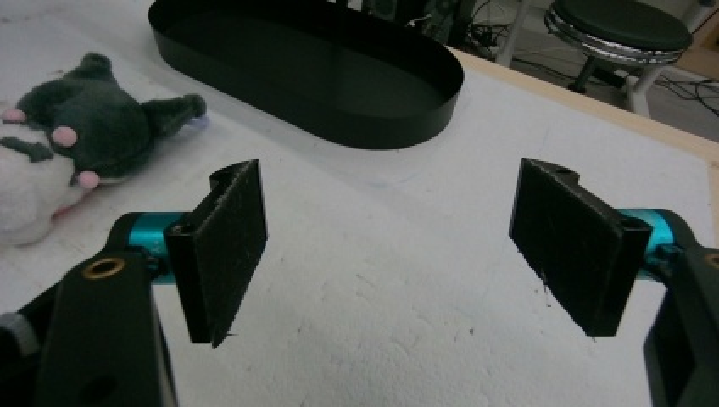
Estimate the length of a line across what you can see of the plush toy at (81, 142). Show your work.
Real size ≈ 6.3 cm
Opposite edges: (41, 85), (109, 182)
Size in the image = √((109 − 41)² + (182 − 85)²) = 118 px
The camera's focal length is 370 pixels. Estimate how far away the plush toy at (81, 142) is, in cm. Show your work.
Distance from the camera = focal length × real size ÷ size in the image = 370 × 6.3 ÷ 118 = 19.8 cm
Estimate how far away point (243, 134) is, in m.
0.271
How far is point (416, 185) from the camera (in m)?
0.253
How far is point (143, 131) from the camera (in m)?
0.217
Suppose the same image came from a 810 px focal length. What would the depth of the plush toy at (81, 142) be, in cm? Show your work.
Distance from the camera = focal length × real size ÷ size in the image = 810 × 6.3 ÷ 118 = 43.2 cm
